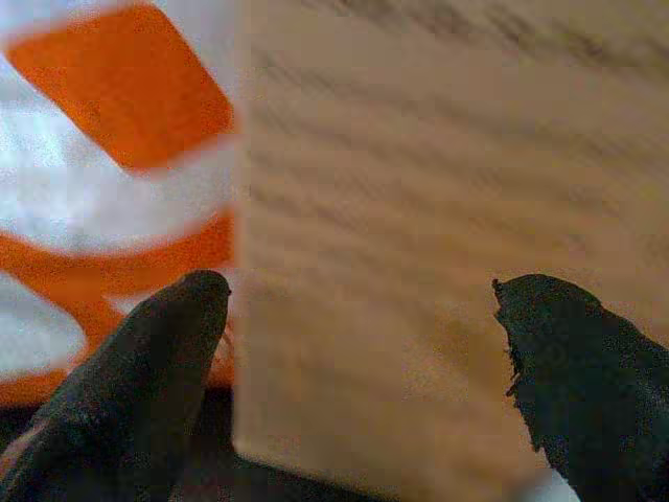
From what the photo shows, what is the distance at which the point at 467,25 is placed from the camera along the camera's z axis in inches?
3.99

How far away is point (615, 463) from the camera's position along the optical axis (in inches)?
2.51

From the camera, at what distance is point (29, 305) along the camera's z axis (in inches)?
8.87

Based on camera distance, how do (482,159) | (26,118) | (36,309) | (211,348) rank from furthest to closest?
(36,309) → (26,118) → (482,159) → (211,348)

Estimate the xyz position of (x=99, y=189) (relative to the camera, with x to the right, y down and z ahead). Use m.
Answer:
(-0.102, -0.024, 0.183)

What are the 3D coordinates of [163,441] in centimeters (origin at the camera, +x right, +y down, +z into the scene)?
(-2.7, 3.1, 6.6)

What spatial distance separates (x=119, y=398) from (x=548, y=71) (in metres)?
0.114

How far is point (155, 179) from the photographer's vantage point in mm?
182

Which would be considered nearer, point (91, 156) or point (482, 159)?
point (482, 159)

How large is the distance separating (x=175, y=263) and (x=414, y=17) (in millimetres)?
160

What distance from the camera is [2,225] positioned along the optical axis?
192mm

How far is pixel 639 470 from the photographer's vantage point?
6.0 centimetres

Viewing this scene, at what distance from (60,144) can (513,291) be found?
0.176m

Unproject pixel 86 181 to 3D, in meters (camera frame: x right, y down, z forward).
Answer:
(-0.106, -0.027, 0.180)

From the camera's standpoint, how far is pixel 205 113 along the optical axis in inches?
6.57

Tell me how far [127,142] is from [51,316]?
12.2 cm

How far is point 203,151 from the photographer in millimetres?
176

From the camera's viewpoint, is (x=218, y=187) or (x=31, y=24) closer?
(x=31, y=24)

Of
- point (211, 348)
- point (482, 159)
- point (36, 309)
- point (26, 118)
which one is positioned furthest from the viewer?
point (36, 309)

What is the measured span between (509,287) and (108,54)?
15.3 cm

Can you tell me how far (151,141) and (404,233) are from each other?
0.357 ft

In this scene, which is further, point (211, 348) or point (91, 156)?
point (91, 156)

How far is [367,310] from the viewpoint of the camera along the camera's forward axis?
16.5cm
